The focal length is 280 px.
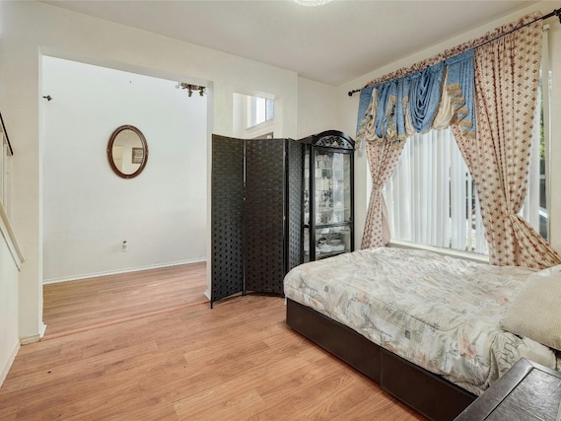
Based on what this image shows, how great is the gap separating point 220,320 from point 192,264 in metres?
2.16

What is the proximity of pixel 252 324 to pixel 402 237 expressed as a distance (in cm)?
201

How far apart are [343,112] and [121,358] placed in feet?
11.9

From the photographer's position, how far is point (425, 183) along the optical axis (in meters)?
3.05

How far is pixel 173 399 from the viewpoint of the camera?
1.59m

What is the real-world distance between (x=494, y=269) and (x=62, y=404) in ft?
9.91

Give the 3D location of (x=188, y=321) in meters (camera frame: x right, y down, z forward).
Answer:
(-0.84, 1.02, 2.53)

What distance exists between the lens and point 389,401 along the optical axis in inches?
62.4

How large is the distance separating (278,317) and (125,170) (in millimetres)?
3137

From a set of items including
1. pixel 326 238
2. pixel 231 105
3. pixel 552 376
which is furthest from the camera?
pixel 326 238

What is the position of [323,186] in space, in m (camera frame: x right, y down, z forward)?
(0.54, -0.30, 3.54)

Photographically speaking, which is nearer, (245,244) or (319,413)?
(319,413)

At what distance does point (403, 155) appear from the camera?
324 centimetres

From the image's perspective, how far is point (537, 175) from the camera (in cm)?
226

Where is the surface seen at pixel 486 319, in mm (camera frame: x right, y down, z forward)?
(1001, 532, 1380)

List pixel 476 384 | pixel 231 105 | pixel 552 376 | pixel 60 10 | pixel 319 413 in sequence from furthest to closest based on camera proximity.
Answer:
1. pixel 231 105
2. pixel 60 10
3. pixel 319 413
4. pixel 476 384
5. pixel 552 376

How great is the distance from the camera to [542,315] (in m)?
1.17

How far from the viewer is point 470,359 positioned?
1.24 meters

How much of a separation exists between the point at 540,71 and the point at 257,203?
262 centimetres

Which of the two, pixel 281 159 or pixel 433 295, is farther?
pixel 281 159

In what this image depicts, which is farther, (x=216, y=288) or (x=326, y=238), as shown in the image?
(x=326, y=238)

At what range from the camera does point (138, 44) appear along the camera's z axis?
2515mm

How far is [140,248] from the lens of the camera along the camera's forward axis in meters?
4.22
